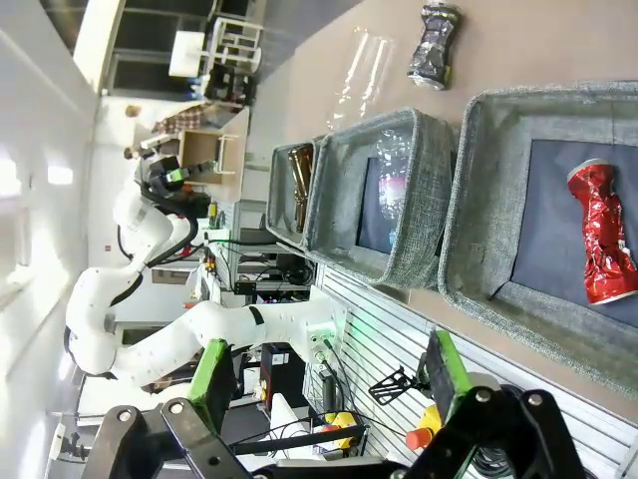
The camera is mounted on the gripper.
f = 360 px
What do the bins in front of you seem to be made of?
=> Woven fabric
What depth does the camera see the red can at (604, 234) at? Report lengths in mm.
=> 240
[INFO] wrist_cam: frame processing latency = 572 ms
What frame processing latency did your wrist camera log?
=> 572 ms
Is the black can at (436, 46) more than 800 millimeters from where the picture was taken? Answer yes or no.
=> No
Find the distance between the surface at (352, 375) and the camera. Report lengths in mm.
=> 935
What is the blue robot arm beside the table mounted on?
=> The arm is white, not blue.
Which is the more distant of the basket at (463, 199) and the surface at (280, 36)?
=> surface at (280, 36)
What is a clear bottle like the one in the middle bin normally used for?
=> Holding drinks
